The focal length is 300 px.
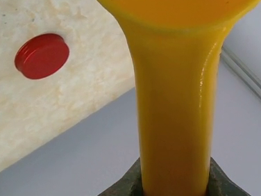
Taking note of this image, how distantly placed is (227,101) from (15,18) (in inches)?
22.39

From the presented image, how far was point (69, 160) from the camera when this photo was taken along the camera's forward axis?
64.7 centimetres

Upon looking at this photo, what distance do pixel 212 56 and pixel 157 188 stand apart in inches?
1.83

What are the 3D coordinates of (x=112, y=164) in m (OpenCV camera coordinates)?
(-0.037, 0.143, 0.648)

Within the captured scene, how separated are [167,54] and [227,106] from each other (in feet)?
2.353

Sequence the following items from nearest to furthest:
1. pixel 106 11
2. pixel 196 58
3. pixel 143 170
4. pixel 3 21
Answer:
pixel 196 58 → pixel 143 170 → pixel 3 21 → pixel 106 11

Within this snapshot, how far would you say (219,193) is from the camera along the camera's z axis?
0.088m

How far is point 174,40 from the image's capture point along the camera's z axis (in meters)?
0.071

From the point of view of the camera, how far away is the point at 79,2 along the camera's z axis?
0.365 metres

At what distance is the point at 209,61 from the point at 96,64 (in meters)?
0.430

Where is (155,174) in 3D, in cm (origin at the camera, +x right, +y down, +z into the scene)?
(0.8, 2.4, 9.2)

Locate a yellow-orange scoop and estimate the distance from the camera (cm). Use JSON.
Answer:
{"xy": [176, 50], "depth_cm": 7.3}

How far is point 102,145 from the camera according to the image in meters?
0.668

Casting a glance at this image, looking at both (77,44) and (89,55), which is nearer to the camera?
(77,44)

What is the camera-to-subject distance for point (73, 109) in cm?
57.2

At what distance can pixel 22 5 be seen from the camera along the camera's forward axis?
1.048ft

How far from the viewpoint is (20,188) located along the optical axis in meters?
0.617

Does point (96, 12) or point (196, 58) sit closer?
point (196, 58)
